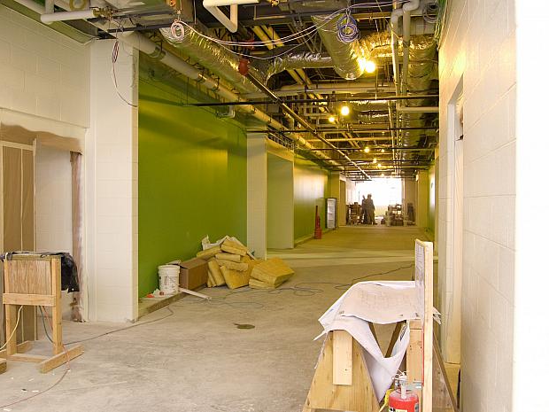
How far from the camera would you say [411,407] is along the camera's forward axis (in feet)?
7.92

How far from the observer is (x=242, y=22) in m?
5.48

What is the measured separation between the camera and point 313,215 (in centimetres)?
2056

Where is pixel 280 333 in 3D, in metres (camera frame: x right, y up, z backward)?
(0.06, -1.35, -5.59)

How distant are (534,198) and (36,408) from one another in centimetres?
332

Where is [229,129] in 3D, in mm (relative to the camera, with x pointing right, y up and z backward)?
(-923, 1570, -10862)

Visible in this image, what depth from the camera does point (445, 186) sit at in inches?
183

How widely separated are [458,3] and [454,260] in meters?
2.00

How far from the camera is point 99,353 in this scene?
15.6 feet

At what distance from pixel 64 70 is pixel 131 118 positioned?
2.78ft

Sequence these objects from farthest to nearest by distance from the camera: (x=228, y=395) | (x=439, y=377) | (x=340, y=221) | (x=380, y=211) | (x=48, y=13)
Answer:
1. (x=380, y=211)
2. (x=340, y=221)
3. (x=48, y=13)
4. (x=228, y=395)
5. (x=439, y=377)

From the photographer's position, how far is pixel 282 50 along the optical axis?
6885 millimetres

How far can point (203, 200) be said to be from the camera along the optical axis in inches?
366

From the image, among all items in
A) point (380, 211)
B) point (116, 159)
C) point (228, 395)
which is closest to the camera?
point (228, 395)

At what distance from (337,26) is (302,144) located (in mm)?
9658

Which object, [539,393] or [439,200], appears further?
[439,200]

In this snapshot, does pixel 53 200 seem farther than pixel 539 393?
Yes

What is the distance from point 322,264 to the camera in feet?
37.8

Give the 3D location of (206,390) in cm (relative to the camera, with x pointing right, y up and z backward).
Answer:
(-50, -135, -387)

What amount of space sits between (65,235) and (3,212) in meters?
1.28

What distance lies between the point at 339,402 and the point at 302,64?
15.2 feet

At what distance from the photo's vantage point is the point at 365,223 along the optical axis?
30677 millimetres

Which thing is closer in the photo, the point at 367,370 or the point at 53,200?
the point at 367,370
